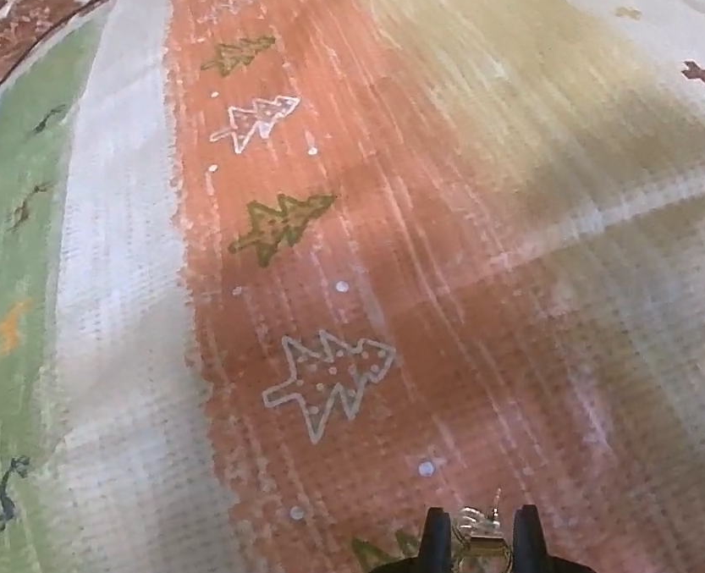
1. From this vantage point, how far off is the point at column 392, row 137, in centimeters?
Its depth is about 20.4 cm.
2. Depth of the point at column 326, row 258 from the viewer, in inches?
The camera is 7.1 in from the point at column 326, row 258.
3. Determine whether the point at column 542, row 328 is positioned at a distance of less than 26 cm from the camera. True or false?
true
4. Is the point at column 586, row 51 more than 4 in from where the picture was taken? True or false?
true
